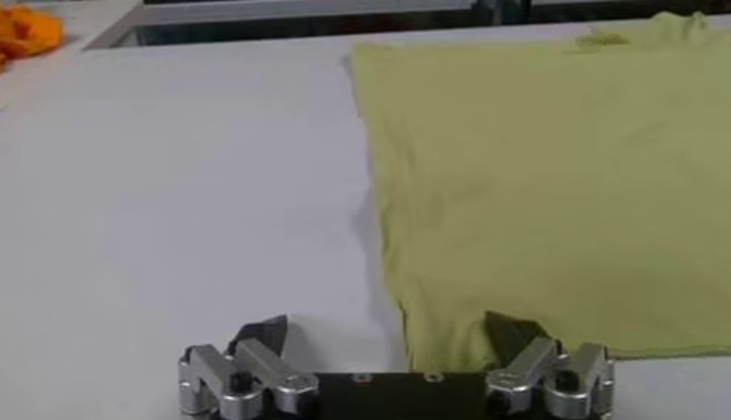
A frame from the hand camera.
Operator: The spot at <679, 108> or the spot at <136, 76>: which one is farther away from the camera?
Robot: Looks like the spot at <136, 76>.
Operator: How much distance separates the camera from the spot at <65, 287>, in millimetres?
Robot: Estimated at 264 millimetres.
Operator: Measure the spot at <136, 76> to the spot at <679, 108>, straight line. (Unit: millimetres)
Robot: About 512 millimetres, straight-line.
